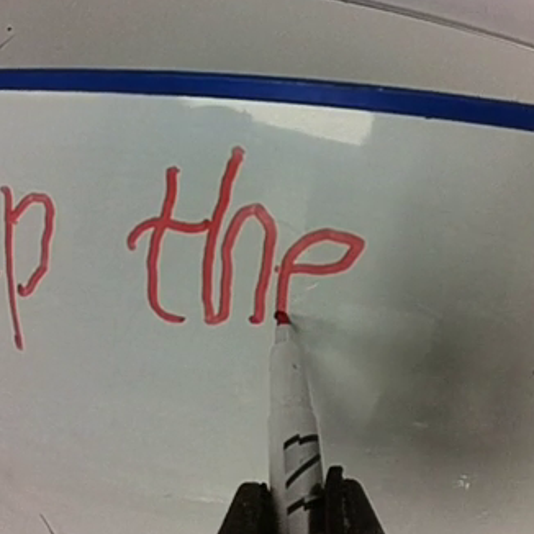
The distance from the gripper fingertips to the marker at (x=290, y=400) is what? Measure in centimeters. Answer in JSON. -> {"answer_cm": 2.6}
